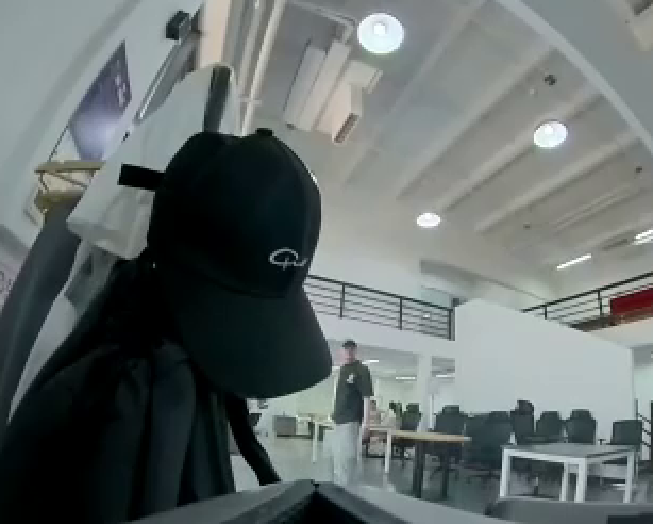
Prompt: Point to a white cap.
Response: This photo doesn't show any white cap.

Prompt: So how far is the surface at <201, 295> from the surface at <307, 82>? No need to be exact.
Response: 16 feet.

Prompt: does the surface at <451, 267> sit closer to the lens than the surface at <456, 60> does
Write 1 for yes and 0 for no.
Response: 0

Prompt: Find any cap and give the pixel.
Response: <245, 269>

